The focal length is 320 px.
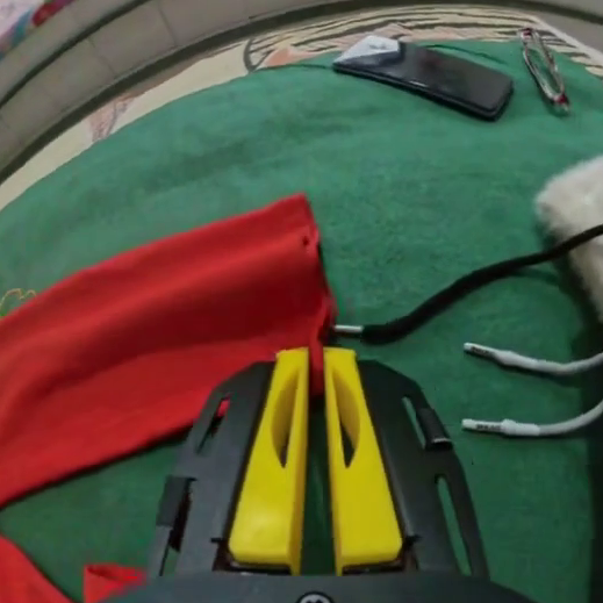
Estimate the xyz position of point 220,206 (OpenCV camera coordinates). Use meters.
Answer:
(-0.076, -0.091, 0.299)

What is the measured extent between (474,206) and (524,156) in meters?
0.092

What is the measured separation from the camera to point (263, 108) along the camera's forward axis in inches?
13.96

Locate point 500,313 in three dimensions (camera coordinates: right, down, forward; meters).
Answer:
(0.129, 0.003, 0.188)

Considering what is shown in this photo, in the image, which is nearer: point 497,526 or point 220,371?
point 497,526

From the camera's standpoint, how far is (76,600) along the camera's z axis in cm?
15.6

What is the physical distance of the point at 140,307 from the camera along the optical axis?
0.231 meters

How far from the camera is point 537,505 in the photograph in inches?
5.13

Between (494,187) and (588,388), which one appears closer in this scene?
(588,388)

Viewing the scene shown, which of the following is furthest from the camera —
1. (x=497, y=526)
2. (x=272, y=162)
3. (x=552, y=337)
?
(x=272, y=162)

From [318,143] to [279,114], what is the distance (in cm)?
7.8

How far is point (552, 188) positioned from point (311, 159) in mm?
205

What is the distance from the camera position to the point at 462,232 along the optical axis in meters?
0.221

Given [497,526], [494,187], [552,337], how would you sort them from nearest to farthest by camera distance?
[497,526] < [552,337] < [494,187]

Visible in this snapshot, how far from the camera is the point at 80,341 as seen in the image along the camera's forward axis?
237 millimetres

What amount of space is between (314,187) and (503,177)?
0.536 ft

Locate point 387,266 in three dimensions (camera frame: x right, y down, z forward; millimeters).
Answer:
(60, -26, 224)

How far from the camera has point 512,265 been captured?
0.195 meters

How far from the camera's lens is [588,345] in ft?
0.527

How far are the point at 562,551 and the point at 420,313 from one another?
0.179m

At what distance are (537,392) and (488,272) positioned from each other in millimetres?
86

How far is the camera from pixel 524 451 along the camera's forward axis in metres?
0.147
